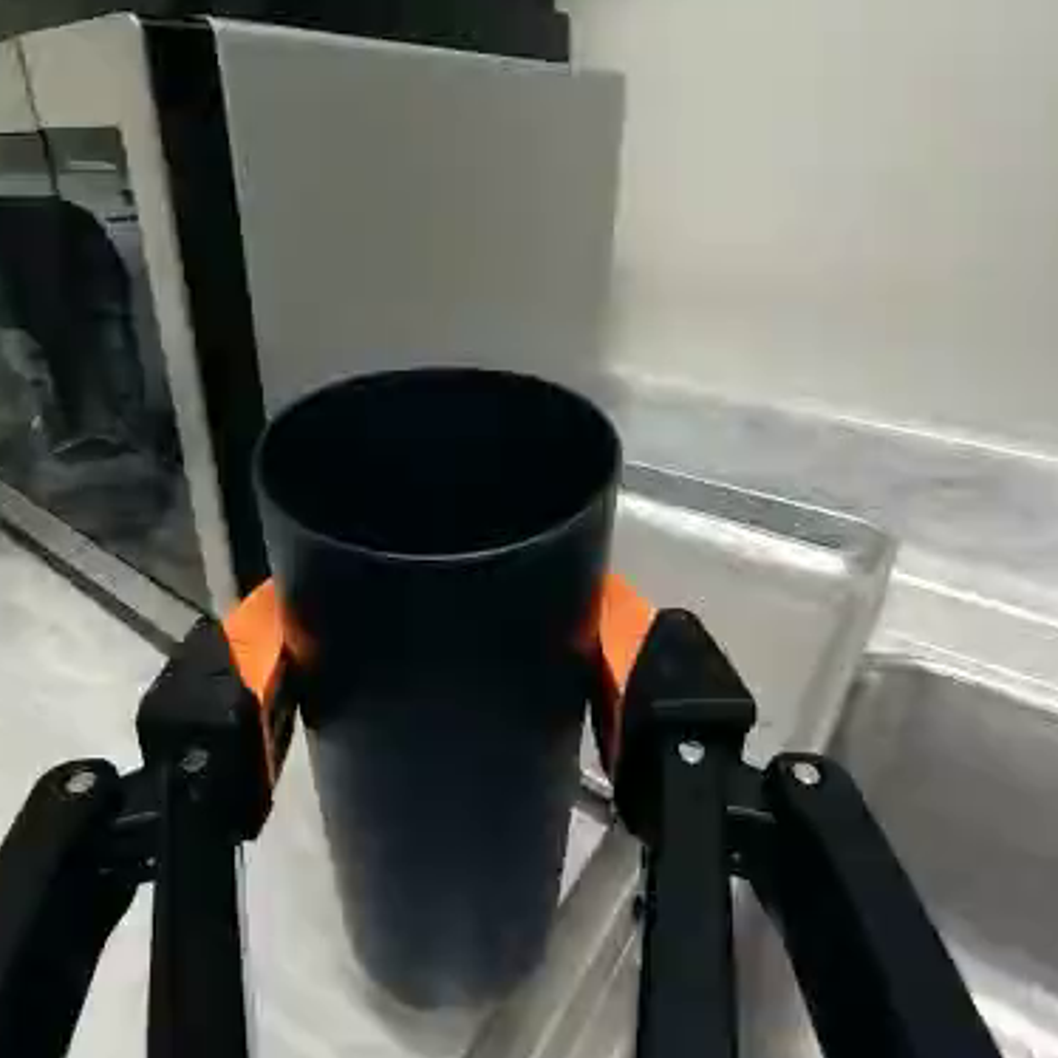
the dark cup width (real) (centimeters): 6.2
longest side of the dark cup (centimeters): 16.9
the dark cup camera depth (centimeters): 18.9
